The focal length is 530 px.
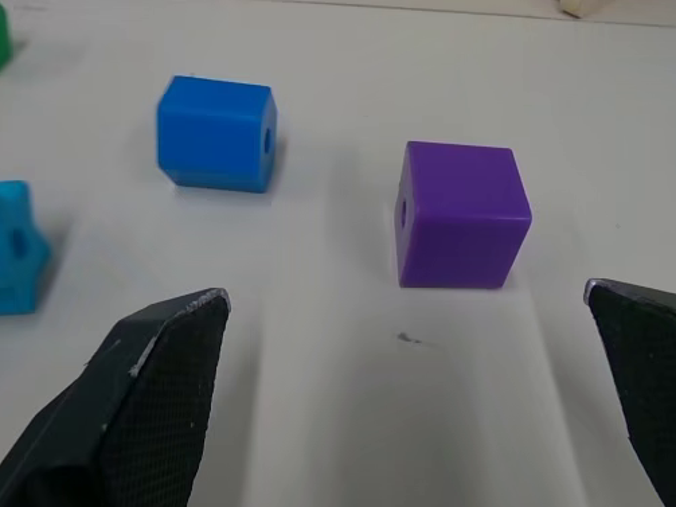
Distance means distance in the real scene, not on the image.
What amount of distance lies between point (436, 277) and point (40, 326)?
0.103 metres

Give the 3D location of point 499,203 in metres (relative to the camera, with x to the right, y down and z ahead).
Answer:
(0.040, -0.013, 0.131)

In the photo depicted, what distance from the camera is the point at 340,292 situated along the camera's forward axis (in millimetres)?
148

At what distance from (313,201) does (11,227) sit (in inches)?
3.28

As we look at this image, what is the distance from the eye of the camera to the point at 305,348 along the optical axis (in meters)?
0.134

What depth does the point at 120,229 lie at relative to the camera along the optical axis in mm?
157

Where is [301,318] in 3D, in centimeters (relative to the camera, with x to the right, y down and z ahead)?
(-1.0, 1.7, 14.1)

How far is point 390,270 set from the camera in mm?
155

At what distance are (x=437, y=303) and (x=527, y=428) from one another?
1.61 inches

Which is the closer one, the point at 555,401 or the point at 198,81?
the point at 555,401

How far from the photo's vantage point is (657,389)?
77 millimetres

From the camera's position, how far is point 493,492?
0.112 metres

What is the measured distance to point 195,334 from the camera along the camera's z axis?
3.37 inches

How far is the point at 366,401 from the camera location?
4.93 inches

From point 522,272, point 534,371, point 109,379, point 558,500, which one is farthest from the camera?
point 522,272

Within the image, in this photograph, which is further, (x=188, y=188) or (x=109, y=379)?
(x=188, y=188)

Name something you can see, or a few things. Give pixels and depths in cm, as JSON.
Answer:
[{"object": "purple block", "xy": [461, 213], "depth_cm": 12.9}, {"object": "blue block", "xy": [217, 132], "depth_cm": 15.4}]

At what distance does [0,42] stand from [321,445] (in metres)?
0.198
